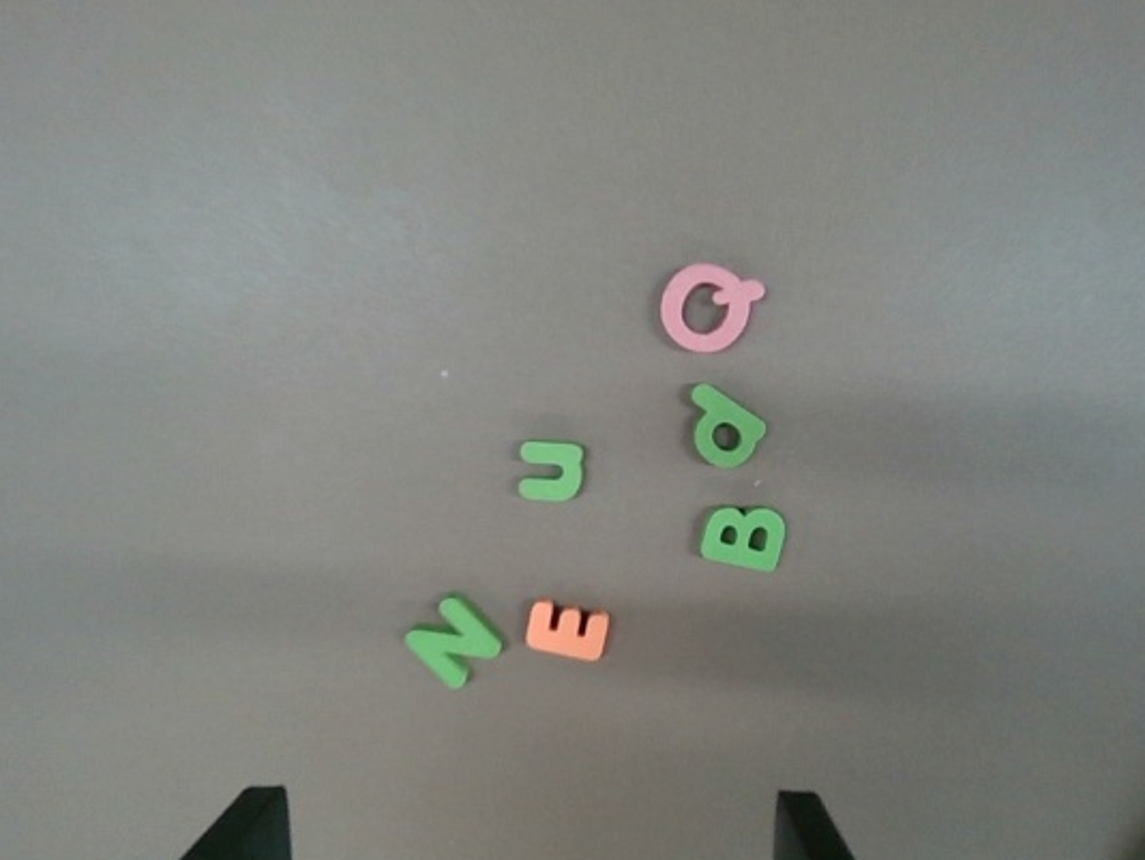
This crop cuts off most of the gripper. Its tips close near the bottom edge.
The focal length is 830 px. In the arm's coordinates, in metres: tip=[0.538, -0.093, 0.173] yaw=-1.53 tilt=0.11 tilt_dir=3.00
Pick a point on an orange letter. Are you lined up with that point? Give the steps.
Orange letter: pixel (560, 631)
Where the gripper would land: (567, 589)
Offset right in the image ~ -0.003 m
Offset up in the image ~ -0.015 m
Image right, in the arm's axes = (cos(yaw), sin(yaw)) = (cos(-1.53), sin(-1.53)) = (0.041, -0.999)
Image up, in the arm's axes = (-sin(yaw), cos(yaw)) = (0.999, 0.041)
Move = offset right * image right + offset up * image up = -0.003 * (0.041, -0.999) + (-0.015) * (0.999, 0.041) = (-0.015, 0.002) m
Target = tip + move = (0.538, -0.093) + (-0.015, 0.002) = (0.523, -0.091) m
Length of the move = sqrt((-0.015)**2 + 0.002**2) = 0.015 m
Lined up (within 0.02 m)? 0.015 < 0.02, so yes
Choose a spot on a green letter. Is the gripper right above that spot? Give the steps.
Green letter: pixel (470, 638)
Where the gripper would land: (567, 589)
Offset right in the image ~ -0.040 m
Offset up in the image ~ -0.018 m
Image right, in the arm's axes = (cos(yaw), sin(yaw)) = (cos(-1.53), sin(-1.53)) = (0.041, -0.999)
Image up, in the arm's axes = (-sin(yaw), cos(yaw)) = (0.999, 0.041)
Move = offset right * image right + offset up * image up = -0.040 * (0.041, -0.999) + (-0.018) * (0.999, 0.041) = (-0.020, 0.039) m
Target = tip + move = (0.538, -0.093) + (-0.020, 0.039) = (0.518, -0.054) m
Length of the move = sqrt((-0.020)**2 + 0.039**2) = 0.044 m
Lined up (within 0.02 m)? 0.044 >= 0.02, so no
